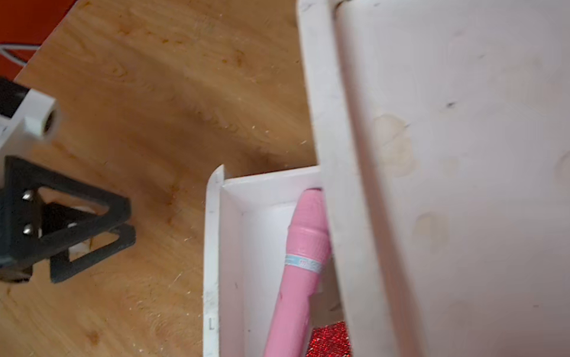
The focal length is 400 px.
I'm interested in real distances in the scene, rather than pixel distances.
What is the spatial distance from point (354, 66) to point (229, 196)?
0.24m

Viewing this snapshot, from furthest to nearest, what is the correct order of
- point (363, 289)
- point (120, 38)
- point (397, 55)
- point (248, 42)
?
1. point (120, 38)
2. point (248, 42)
3. point (397, 55)
4. point (363, 289)

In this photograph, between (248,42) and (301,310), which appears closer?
(301,310)

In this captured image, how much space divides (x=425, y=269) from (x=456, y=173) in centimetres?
3.7

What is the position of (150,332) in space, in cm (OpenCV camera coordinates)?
(-14.3, 15.3, 41.0)

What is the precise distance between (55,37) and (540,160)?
66.3 cm

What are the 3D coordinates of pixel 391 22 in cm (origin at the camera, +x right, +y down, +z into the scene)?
(4.8, -6.4, 18.6)

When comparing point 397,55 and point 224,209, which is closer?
point 397,55

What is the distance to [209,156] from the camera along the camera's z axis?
0.48 m

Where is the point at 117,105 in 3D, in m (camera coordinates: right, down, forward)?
(-0.221, -0.087, 0.540)

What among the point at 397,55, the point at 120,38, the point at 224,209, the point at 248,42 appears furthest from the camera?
the point at 120,38

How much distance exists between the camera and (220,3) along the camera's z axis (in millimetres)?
572

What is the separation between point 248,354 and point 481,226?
289mm

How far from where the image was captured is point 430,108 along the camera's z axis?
0.17 m

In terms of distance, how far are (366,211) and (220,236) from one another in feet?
0.77

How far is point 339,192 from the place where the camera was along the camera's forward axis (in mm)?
152

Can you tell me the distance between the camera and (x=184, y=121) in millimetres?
507

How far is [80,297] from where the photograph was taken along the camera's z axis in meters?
0.44

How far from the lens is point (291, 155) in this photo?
0.46m

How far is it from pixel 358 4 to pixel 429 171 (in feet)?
0.28

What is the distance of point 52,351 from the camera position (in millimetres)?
423

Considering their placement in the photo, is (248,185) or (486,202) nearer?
(486,202)

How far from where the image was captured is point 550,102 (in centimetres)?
15.5
